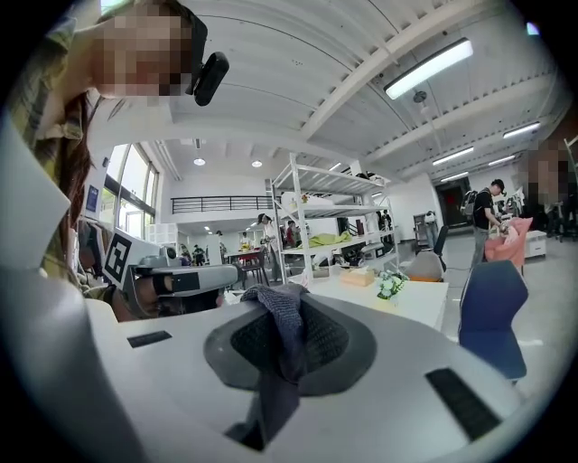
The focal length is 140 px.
Estimate how far pixel (x=313, y=226) lies from pixel (x=337, y=222) in the physical scene. Answer in a sentence.
Between pixel (x=337, y=222) and pixel (x=313, y=226), the distance is 1.46 m.
Which has the larger depth value, pixel (x=337, y=222) or pixel (x=313, y=226)? Answer in a sentence.
Depth comparison of pixel (x=337, y=222) and pixel (x=313, y=226): the farther is pixel (x=313, y=226).
Is pixel (x=307, y=127) set back farther from the camera than pixel (x=326, y=283)? Return a boolean.
True
What's farther from the viewpoint: pixel (x=389, y=158) or pixel (x=360, y=194)? Answer in a sentence.
Between pixel (x=389, y=158) and pixel (x=360, y=194), the one lying at greater depth is pixel (x=389, y=158).
If you stretched a string from pixel (x=260, y=107) straight to pixel (x=360, y=194), how long would it be? Answer in a sentence.
Pixel (x=260, y=107) and pixel (x=360, y=194) are 2.42 m apart.
Depth estimate for pixel (x=260, y=107), please. Answer in a sentence.
Pixel (x=260, y=107) has a depth from the camera of 1.49 m.
